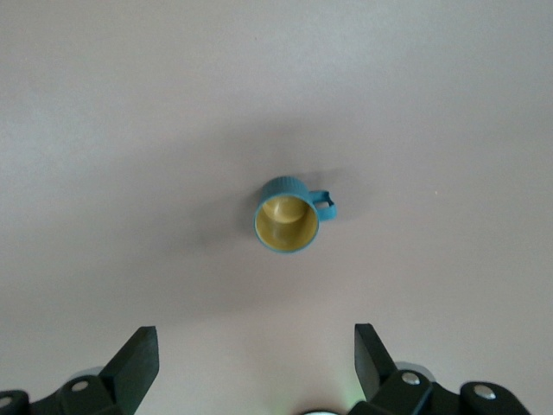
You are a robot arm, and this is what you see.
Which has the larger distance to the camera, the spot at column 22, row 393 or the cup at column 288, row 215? I think the cup at column 288, row 215.
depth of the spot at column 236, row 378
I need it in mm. The camera is 633 millimetres from the spot at column 236, row 378.
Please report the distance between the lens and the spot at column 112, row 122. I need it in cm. I'd say 47.6 centimetres.
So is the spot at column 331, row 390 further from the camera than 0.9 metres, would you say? no
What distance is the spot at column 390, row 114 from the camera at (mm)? Maybe 464 millimetres.
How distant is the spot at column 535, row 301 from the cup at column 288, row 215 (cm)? Estimated: 44.8 centimetres.
